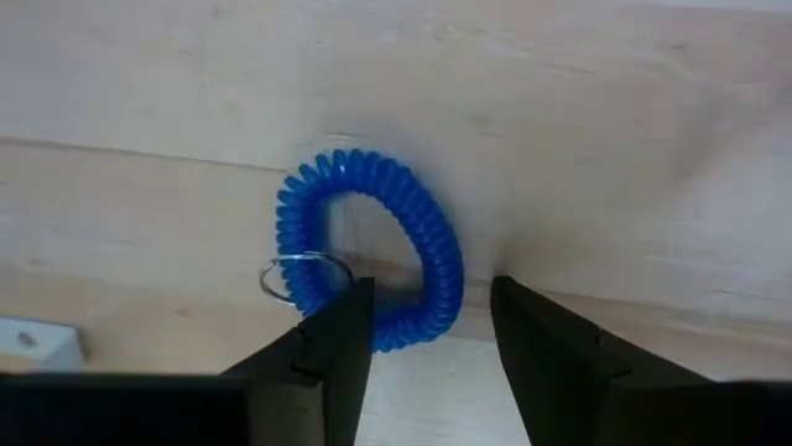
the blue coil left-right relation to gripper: left
